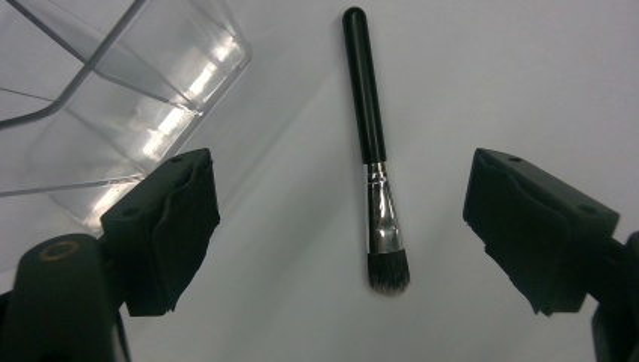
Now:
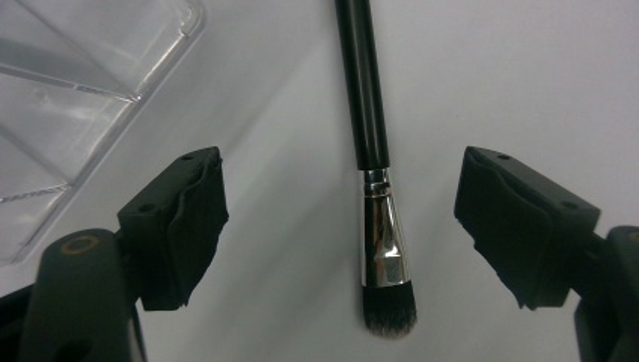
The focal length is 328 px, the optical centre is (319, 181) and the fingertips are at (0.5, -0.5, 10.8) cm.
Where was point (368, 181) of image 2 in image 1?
[370, 172]
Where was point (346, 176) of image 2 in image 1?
[354, 169]
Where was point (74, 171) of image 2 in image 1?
[151, 164]
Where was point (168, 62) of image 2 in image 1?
[222, 87]
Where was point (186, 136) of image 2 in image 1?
[234, 141]
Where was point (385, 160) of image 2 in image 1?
[382, 155]
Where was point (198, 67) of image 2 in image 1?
[244, 90]
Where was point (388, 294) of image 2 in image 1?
[386, 259]
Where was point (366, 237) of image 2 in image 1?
[370, 214]
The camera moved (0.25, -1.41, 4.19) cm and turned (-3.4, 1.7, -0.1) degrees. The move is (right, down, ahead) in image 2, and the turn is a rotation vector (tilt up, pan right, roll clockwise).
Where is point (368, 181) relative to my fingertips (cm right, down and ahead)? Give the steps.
Same point in image 1: (370, 172)
Lens distortion: small
With the camera's turn undone = (370, 172) rotated by (3.4, -1.7, 0.1) degrees = (360, 153)
Shift in y = 153 - 181 = -28 px
Pixels from centre = 153 - 181 = -28 px
Depth = (focal length * move down - pixels from centre * move ahead) / shift = (328 * (-1.41) - (-28) * 4.19) / (-28) = (-462.48 - (-117.32)) / (-28) = -345.16 / (-28) = 12.3 cm
Right of the camera = (x - centre x) * depth / focal length = (368 - 319) * 12.3 / 328 = 1.8 cm
Down from the camera = (y - centre y) * depth / focal length = (181 - 181) * 12.3 / 328 = 0.0 cm
Offset = (right, down, depth) - fingertips = (1.8, 0.0, 12.3) - (0.5, -0.5, 10.8) = (1.3, 0.5, 1.5) cm
Would the fingertips close on that exact spot? maybe
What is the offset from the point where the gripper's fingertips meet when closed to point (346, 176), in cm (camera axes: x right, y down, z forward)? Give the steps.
Same point in image 1: (354, 169)
Lens distortion: small
With the camera's turn undone = (354, 169) rotated by (3.4, -1.7, 0.1) degrees = (344, 150)
Shift in y = 150 - 176 = -26 px
Pixels from centre = 150 - 181 = -31 px
Depth = (focal length * move down - pixels from centre * move ahead) / shift = (328 * (-1.41) - (-31) * 4.19) / (-26) = (-462.48 - (-129.89)) / (-26) = -332.59 / (-26) = 12.8 cm
Right of the camera = (x - centre x) * depth / focal length = (346 - 319) * 12.8 / 328 = 1.1 cm
Down from the camera = (y - centre y) * depth / focal length = (176 - 181) * 12.8 / 328 = -0.2 cm
Offset = (right, down, depth) - fingertips = (1.1, -0.2, 12.8) - (0.5, -0.5, 10.8) = (0.6, 0.3, 2.0) cm
Would the fingertips close on that exact spot? no
